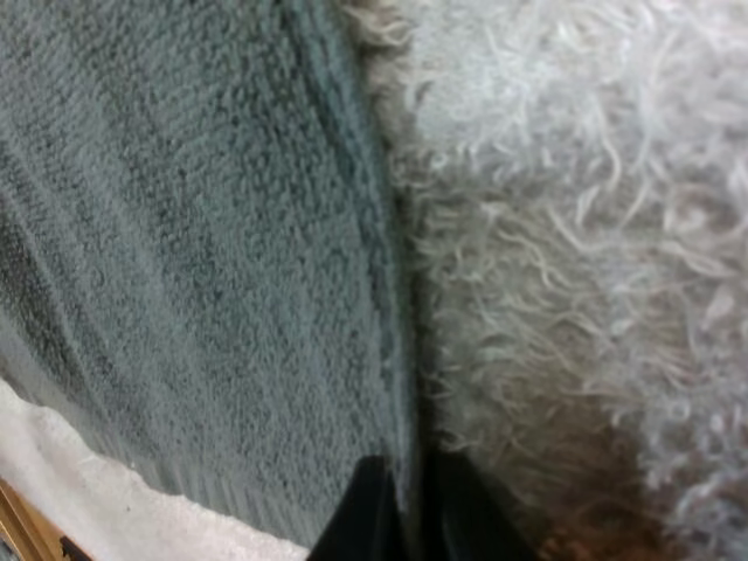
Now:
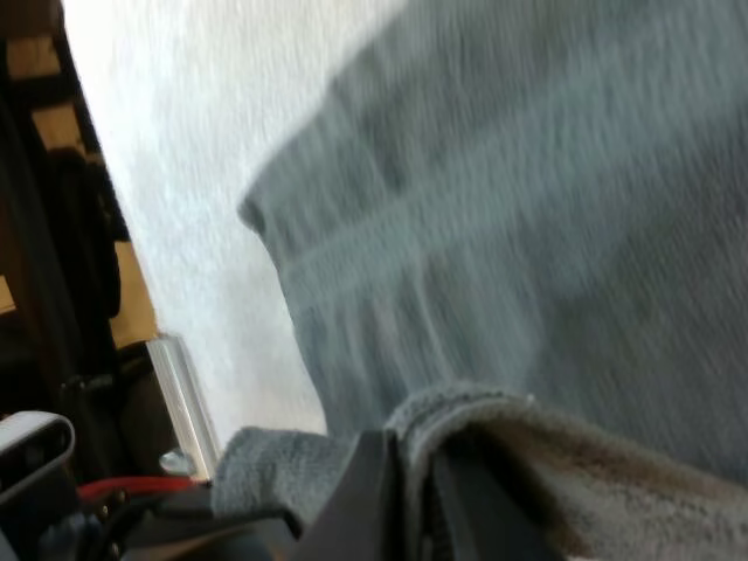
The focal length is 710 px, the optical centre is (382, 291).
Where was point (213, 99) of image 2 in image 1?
out of view
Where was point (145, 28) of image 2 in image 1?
out of view
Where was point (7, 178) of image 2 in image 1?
out of view
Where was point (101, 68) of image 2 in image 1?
out of view
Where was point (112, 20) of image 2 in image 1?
out of view
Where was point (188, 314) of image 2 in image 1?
out of view
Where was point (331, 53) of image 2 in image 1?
out of view
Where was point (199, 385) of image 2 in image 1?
out of view
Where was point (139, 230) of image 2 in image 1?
out of view
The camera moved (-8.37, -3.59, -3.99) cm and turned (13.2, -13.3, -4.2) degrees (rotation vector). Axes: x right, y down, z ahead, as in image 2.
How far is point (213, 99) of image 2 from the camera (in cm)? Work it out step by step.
Same point in image 1: out of view, so can't triangulate
Depth by eye ≈ 39.1 cm
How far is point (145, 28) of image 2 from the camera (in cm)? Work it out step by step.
Same point in image 1: out of view, so can't triangulate
Depth by eye ≈ 44.2 cm
